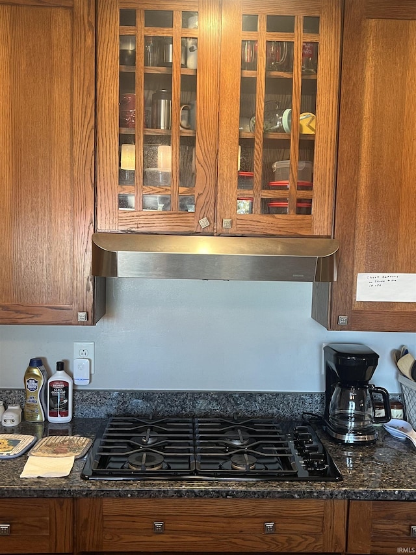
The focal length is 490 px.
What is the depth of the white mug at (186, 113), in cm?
166.0
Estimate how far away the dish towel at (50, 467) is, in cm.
155.2
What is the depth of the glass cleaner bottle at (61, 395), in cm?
193.9
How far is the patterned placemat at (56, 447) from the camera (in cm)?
170.4
